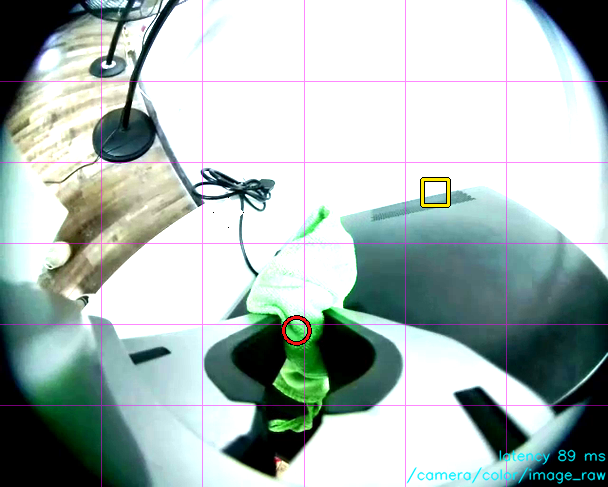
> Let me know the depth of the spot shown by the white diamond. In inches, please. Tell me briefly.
Around 9.3in.
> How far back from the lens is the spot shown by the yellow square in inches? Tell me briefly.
That's 15.6in.
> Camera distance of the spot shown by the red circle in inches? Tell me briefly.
I'd say 3.4in.
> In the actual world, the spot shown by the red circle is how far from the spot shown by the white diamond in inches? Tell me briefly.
They're about 9.0in apart.
